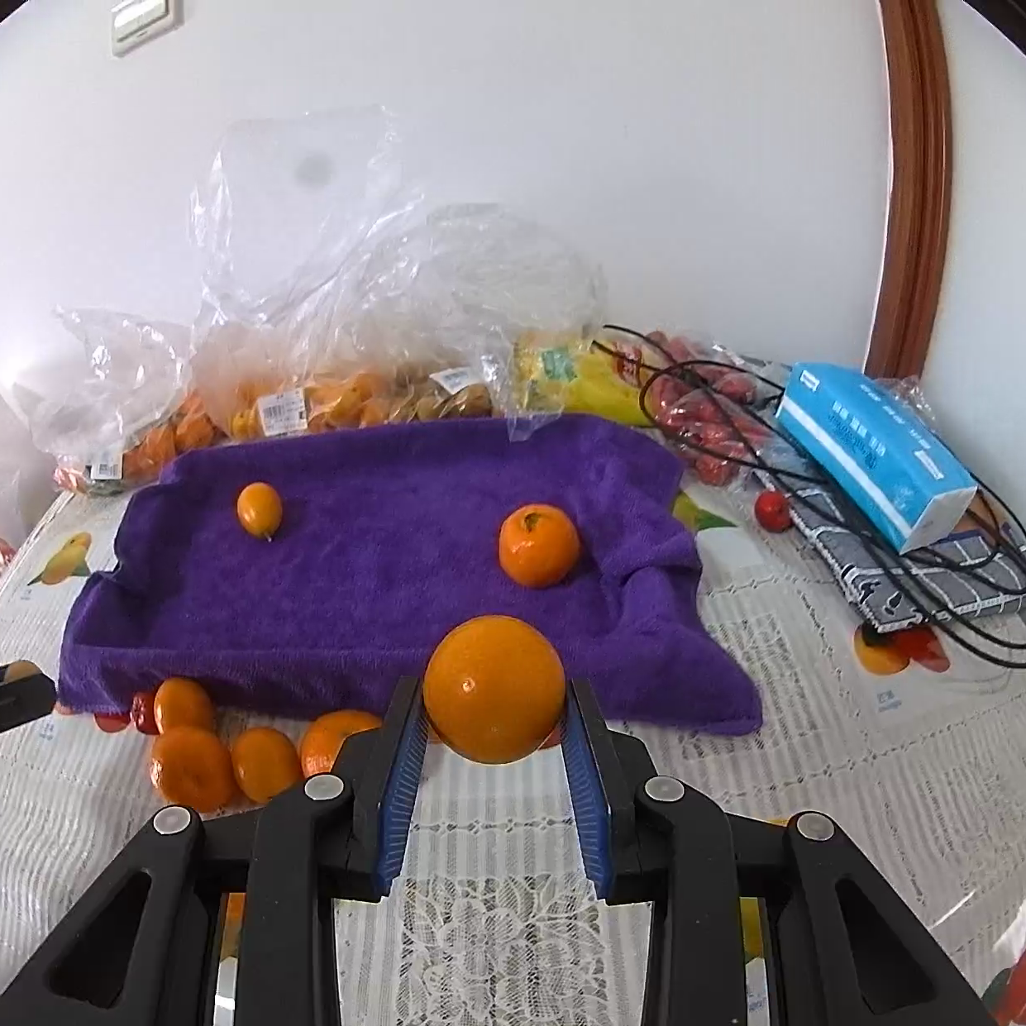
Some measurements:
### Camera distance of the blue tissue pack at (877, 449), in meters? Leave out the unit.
0.265

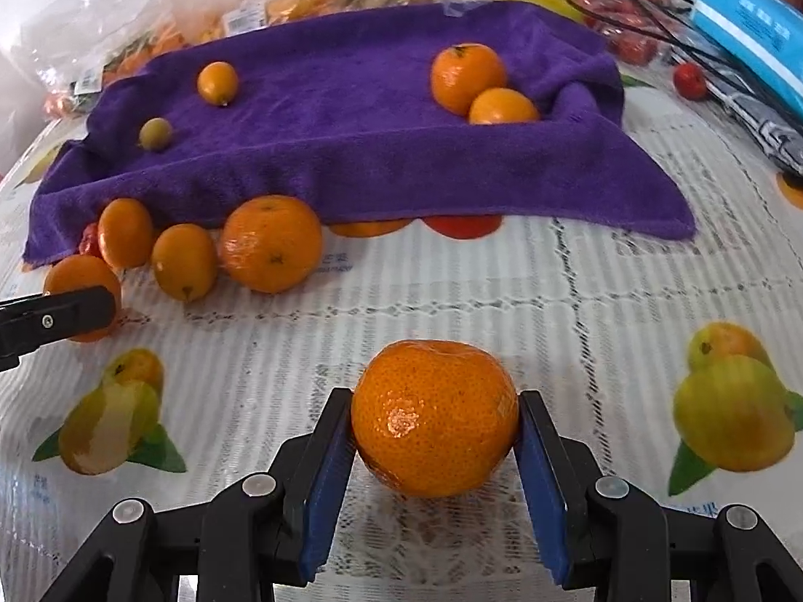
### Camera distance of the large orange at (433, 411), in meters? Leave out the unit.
0.098

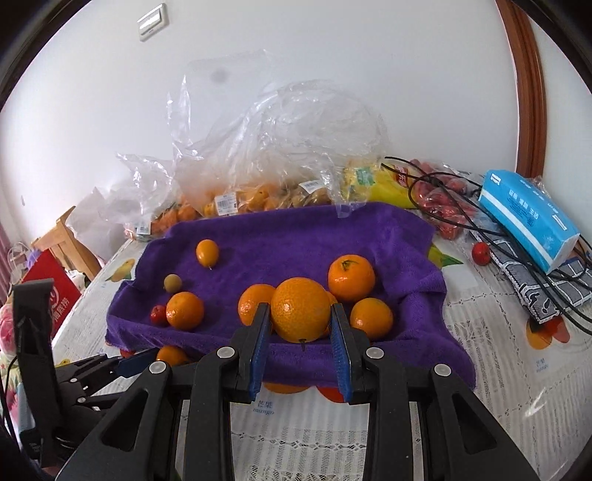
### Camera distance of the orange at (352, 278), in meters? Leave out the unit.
0.189

